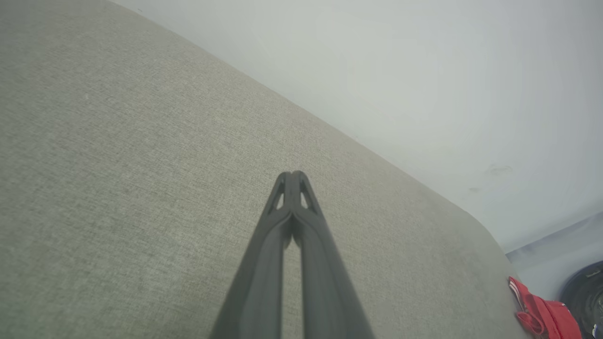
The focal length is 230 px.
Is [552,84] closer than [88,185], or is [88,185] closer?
[88,185]

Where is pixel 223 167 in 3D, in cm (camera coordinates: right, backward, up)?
(-7.9, -23.9, -0.7)

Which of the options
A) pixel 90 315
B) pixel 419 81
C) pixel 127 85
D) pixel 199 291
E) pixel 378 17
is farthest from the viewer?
pixel 419 81

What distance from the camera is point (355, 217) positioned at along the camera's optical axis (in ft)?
0.988

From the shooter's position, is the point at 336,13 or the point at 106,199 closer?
the point at 106,199

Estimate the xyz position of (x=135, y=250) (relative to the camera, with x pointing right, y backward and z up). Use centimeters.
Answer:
(-11.2, -15.6, -6.2)

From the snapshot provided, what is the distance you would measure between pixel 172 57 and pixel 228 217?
0.267 meters

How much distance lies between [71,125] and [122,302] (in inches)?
5.86

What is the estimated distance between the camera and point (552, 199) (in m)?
0.783

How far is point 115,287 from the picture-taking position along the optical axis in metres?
0.138

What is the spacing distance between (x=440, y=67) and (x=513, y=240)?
889 millimetres

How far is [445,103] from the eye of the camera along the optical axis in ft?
2.017

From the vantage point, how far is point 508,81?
56.5 centimetres

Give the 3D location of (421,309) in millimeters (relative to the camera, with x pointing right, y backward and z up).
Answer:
(141, -261, -172)

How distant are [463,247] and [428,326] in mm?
238

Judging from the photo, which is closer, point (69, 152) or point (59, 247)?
point (59, 247)

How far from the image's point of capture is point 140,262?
6.02 inches

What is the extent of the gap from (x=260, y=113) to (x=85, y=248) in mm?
258

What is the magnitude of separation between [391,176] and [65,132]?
18.23 inches

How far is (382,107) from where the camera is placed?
2.080ft

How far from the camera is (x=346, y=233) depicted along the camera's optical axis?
0.893 ft

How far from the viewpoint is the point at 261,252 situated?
6.5 centimetres

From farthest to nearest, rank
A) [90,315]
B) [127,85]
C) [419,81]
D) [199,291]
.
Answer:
[419,81] > [127,85] > [199,291] > [90,315]
